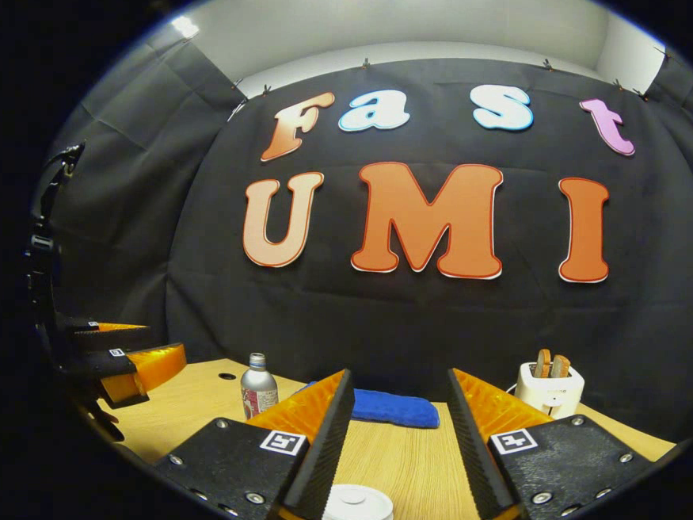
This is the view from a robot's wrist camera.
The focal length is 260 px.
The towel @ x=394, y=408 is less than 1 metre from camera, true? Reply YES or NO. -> YES
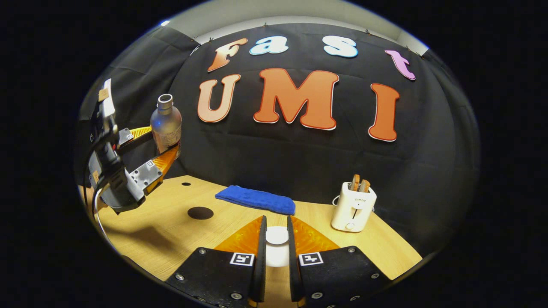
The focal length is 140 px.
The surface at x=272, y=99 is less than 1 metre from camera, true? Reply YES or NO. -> YES
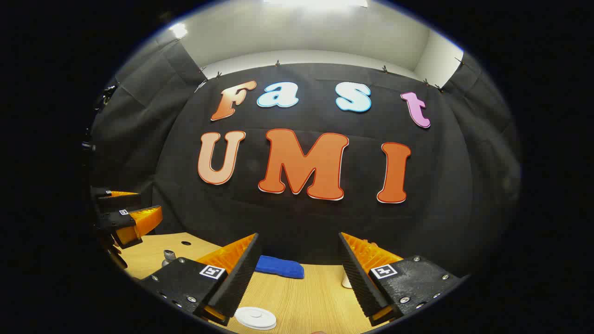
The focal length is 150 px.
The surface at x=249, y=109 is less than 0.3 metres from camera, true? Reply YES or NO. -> NO
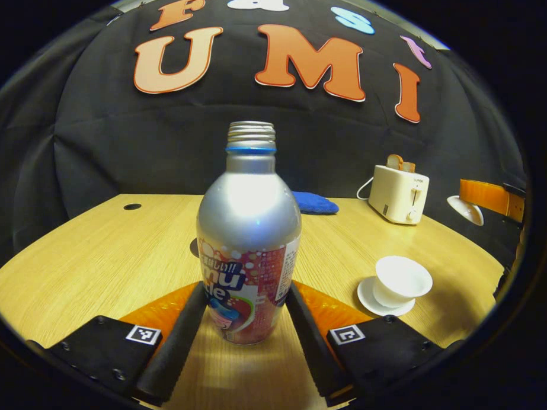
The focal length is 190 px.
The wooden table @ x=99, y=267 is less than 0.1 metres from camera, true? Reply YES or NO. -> NO
